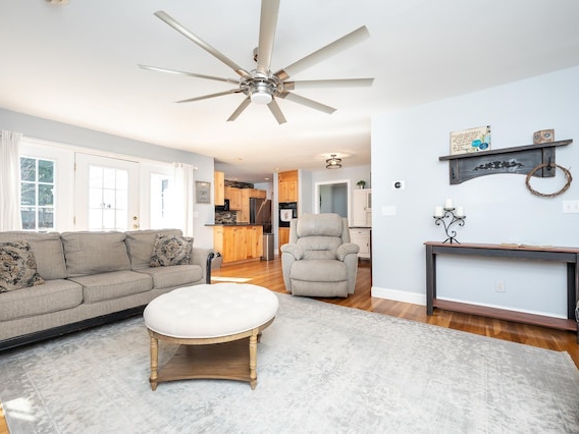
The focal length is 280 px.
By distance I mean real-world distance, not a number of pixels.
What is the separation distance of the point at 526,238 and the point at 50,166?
5.89 m

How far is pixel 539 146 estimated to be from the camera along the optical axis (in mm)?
2723

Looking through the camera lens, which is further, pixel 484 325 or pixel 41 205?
pixel 41 205

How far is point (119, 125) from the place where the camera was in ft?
13.1

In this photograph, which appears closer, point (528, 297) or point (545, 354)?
point (545, 354)

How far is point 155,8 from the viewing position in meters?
1.77

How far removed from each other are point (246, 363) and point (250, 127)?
3277 mm

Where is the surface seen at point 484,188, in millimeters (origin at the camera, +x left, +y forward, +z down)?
(-2098, 3071, -303)

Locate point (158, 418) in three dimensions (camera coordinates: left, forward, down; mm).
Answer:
(666, 1385, 1019)

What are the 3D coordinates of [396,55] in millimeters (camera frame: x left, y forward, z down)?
(-881, 2345, -1345)

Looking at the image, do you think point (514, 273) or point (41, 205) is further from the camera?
point (41, 205)

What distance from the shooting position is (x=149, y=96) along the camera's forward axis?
3.04 meters

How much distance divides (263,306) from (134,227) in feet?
12.7

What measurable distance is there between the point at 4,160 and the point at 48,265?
1.83 meters

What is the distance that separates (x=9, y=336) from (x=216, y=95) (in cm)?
235

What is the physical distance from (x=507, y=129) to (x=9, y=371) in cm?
469

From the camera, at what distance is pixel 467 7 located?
1818 mm

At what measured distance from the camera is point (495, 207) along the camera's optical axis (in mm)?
3015

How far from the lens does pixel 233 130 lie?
4.25 metres

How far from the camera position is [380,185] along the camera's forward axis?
12.3 ft

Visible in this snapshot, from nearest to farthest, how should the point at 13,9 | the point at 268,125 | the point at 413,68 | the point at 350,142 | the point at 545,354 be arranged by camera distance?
the point at 13,9 → the point at 545,354 → the point at 413,68 → the point at 268,125 → the point at 350,142

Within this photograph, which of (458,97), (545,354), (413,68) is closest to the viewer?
(545,354)

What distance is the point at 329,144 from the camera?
5.13 m
